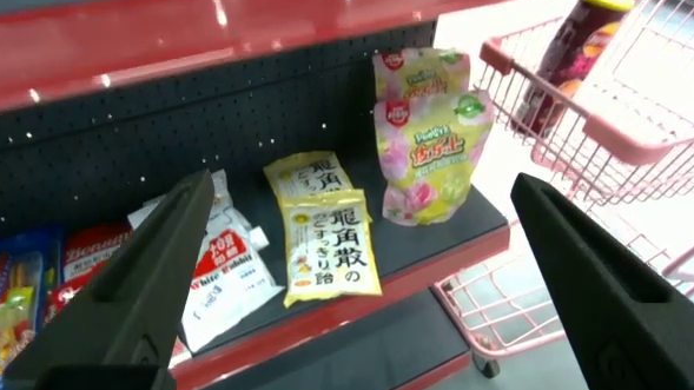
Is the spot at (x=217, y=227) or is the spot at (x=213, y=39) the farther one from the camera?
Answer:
spot at (x=217, y=227)
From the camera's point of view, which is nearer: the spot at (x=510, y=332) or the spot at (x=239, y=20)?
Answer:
spot at (x=239, y=20)
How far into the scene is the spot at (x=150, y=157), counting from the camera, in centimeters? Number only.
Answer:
57.7
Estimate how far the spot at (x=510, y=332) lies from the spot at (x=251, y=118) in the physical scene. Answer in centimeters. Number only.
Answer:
81.1
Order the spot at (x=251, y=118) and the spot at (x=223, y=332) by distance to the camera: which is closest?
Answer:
spot at (x=223, y=332)
